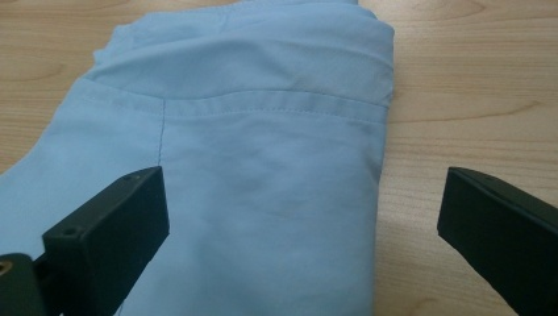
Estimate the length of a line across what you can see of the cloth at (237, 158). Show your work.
True size: about 15.5 cm
Opposite edges: (23, 158), (382, 158)
Size in pixels = 382 - 23 = 359 px
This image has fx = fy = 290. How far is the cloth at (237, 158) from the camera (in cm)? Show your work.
Depth = focal length * true size / size in pixels = 290 * 15.5 / 359 = 12.5 cm
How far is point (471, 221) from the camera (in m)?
0.076
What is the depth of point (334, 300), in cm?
9.0
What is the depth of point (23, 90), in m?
0.186
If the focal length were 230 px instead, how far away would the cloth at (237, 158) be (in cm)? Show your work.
Depth = focal length * true size / size in pixels = 230 * 15.5 / 359 = 9.9 cm
